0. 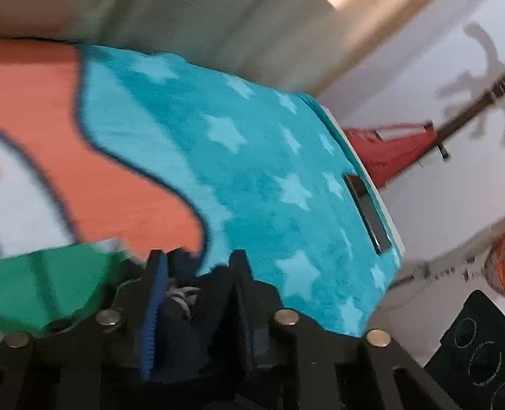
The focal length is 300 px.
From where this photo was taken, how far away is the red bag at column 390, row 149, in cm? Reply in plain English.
77.4 cm from the camera.

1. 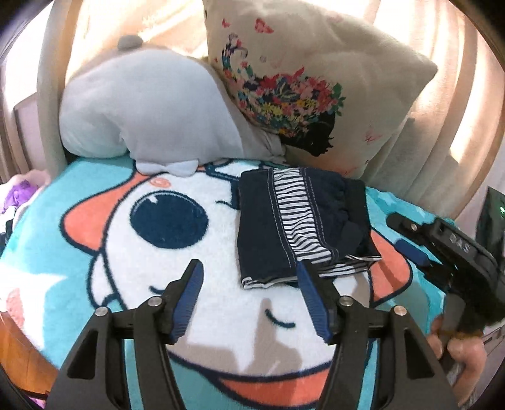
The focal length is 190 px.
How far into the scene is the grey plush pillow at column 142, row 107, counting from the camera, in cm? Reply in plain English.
Estimated at 20.8 cm.

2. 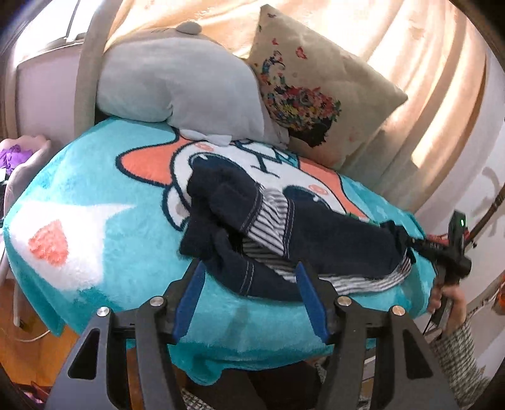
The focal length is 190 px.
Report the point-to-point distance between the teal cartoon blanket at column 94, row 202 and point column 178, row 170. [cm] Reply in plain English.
Just about 12.5 cm.

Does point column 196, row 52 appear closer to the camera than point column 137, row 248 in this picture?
No.

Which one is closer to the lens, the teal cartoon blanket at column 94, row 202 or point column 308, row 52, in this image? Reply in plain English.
It's the teal cartoon blanket at column 94, row 202.

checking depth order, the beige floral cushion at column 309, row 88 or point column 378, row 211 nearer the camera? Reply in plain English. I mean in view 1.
The beige floral cushion at column 309, row 88 is closer.

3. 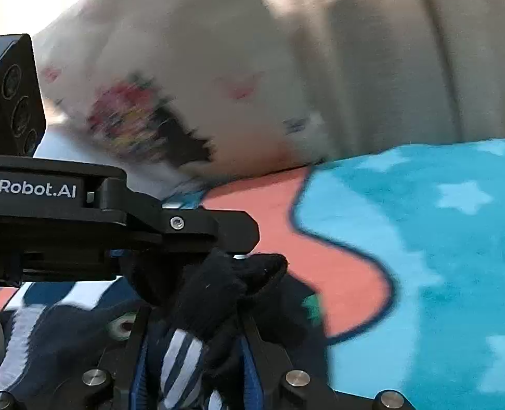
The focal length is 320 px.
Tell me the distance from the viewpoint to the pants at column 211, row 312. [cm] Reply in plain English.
10.7 cm or so.

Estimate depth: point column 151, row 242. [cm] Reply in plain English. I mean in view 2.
Close to 16.9 cm.

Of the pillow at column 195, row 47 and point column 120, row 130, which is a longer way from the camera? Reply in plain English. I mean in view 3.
Point column 120, row 130, I'd say.

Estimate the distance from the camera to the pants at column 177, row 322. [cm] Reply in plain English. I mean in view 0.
Roughly 9.7 cm.

